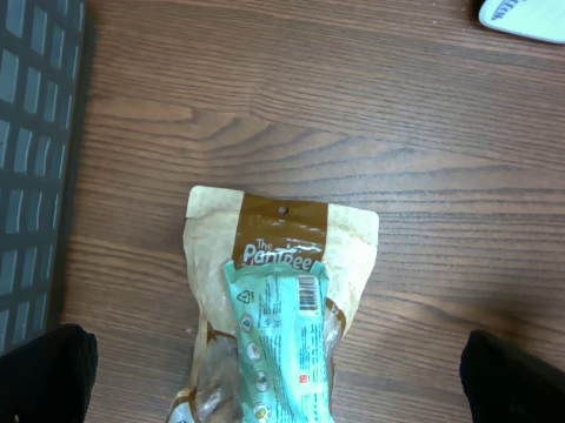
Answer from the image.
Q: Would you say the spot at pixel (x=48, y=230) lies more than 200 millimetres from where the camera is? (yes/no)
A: Yes
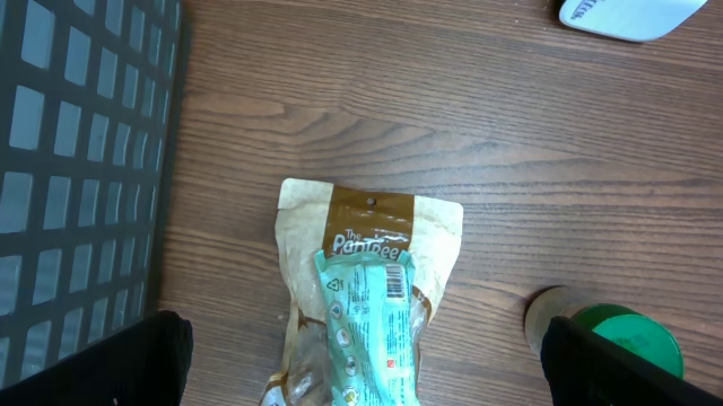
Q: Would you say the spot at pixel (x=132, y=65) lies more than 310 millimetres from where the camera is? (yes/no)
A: No
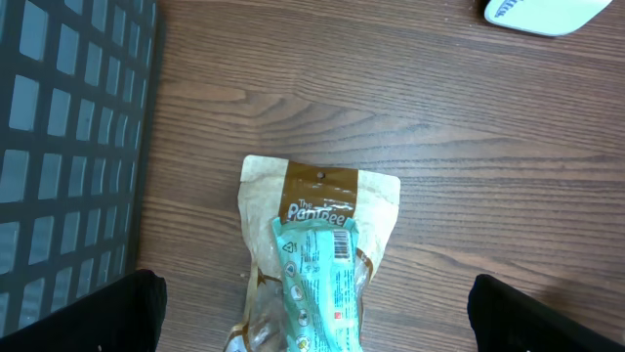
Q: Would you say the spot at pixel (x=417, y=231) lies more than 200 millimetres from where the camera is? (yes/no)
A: Yes
